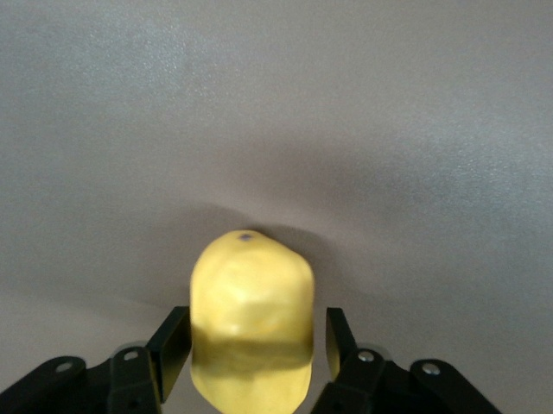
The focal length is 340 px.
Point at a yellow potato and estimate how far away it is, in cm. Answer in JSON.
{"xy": [251, 285], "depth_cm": 12.7}
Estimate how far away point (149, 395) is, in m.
0.089
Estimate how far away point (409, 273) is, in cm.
15.4
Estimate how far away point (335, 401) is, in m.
0.085
